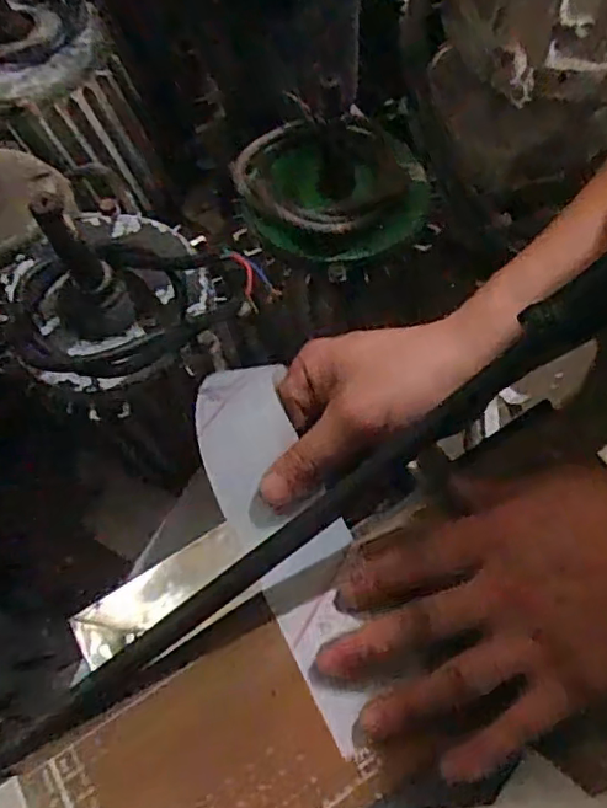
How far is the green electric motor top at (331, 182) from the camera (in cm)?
46.9
